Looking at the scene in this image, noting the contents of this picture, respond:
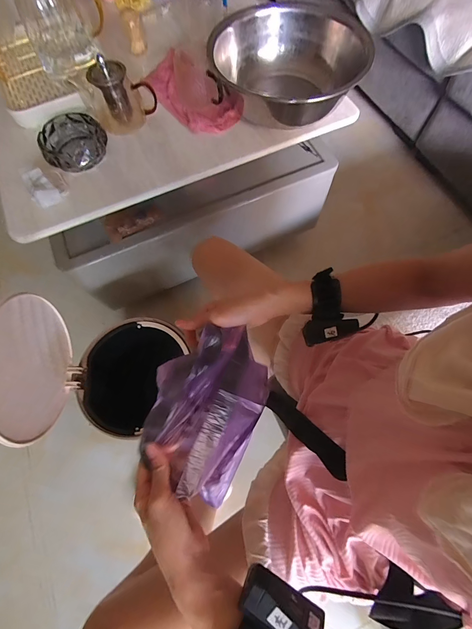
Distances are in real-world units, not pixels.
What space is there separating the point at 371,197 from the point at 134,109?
35.40 inches

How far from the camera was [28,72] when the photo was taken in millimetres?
694

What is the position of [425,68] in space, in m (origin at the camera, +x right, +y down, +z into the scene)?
(0.687, -0.893, 1.062)

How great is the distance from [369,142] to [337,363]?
1186 mm

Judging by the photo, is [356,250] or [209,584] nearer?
[209,584]

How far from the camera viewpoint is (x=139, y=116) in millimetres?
641

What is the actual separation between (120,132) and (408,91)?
46.09 inches

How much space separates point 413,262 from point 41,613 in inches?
42.29

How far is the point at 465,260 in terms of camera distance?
30.6 cm

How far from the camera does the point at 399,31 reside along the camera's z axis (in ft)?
3.456

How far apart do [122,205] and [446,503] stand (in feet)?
1.981

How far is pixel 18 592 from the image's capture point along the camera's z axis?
0.708 meters

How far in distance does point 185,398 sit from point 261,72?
2.496ft

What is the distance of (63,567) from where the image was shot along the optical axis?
72.6 centimetres

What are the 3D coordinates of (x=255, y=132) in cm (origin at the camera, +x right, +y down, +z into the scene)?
(4.2, -38.4, 61.8)

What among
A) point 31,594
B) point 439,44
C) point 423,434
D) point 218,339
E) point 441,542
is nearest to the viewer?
point 441,542

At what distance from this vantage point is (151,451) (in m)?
0.329

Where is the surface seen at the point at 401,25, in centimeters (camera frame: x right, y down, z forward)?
(58.8, -102.5, 103.9)

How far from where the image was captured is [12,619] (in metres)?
0.681

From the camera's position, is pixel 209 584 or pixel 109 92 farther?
pixel 109 92

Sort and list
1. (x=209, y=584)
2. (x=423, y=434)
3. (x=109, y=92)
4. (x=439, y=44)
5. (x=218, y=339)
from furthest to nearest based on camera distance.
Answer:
(x=439, y=44) > (x=109, y=92) > (x=218, y=339) > (x=209, y=584) > (x=423, y=434)

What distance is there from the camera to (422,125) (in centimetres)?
116.3

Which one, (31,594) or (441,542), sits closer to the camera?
(441,542)
